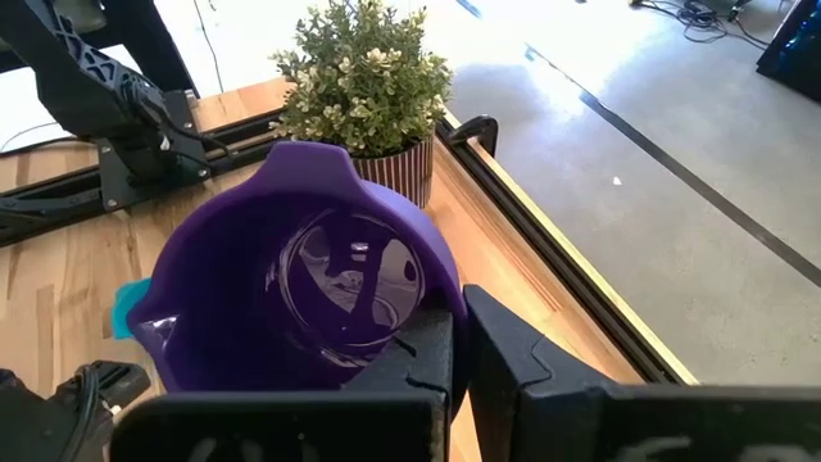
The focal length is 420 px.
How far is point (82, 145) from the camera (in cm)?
59.2
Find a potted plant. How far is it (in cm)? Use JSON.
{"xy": [366, 96], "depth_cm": 35.4}
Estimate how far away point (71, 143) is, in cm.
59.6
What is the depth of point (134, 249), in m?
0.485
